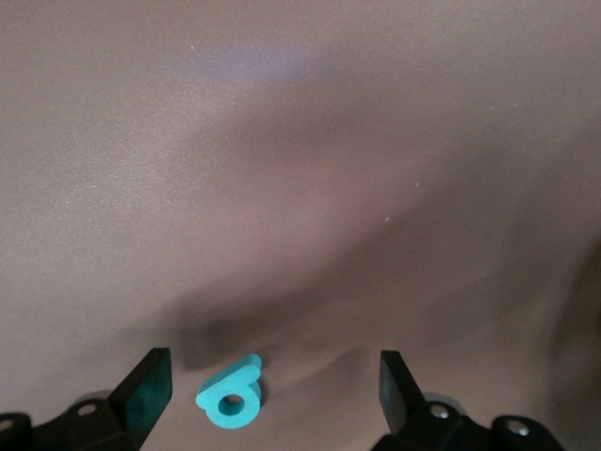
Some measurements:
**What's the range from the camera to pixel 240,16? Measure in centimeters.**
13.1 cm.

**What's the camera's distance to pixel 248,429? Measure in centimeters.**
I'd say 16.9 cm.

**How far off is pixel 461,284 from whoever took this picture? Measure in centimeters.**
I'd say 15.7 cm.

**Tell me: pixel 316,125 or pixel 312,437, which is nearer the camera?**
Pixel 316,125 is in front.

**For this image, determine the depth of pixel 137,278. Measure in centimeters.**
It's roughly 15.1 cm from the lens.

**How far away from the viewer does pixel 300,172 sit? Measure in centimeters.**
It's 14.4 cm away.

**Taking depth into account, what's the distance between pixel 300,172 and pixel 240,16? Measure in centimeters.**
Somewhere around 6.1 cm.

